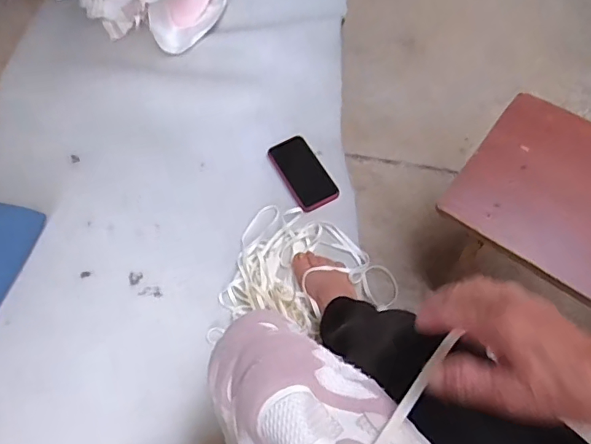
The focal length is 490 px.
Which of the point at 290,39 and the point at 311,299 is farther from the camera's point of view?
the point at 290,39

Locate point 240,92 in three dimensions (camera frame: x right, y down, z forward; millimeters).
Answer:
(-122, -287, 1088)

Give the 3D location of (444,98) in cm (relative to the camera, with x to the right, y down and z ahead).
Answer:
(31.2, -25.8, 102.7)

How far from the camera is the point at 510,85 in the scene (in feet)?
3.284

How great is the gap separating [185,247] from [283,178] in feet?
0.757

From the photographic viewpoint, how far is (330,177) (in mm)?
950

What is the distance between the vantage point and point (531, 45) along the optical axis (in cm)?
108.5

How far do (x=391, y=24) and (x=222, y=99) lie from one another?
414 mm

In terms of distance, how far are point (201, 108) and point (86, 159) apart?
0.867 ft

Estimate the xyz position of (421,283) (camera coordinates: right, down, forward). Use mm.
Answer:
(221, 108, 861)

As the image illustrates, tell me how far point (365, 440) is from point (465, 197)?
1.306 ft

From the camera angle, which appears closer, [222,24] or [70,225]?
[70,225]

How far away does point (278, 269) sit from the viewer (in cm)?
86.9

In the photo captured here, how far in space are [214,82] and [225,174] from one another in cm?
25.6

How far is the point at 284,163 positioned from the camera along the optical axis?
3.197ft

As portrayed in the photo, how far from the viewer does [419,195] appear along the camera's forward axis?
914 mm

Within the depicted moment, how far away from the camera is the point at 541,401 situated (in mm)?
285

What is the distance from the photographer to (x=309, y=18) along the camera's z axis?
1.154 meters

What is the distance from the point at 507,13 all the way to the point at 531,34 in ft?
0.235

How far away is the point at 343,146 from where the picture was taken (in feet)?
3.335

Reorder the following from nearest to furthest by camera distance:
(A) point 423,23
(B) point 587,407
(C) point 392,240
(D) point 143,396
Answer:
(B) point 587,407, (D) point 143,396, (C) point 392,240, (A) point 423,23

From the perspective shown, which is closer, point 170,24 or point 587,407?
point 587,407

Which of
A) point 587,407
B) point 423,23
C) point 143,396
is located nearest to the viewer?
point 587,407
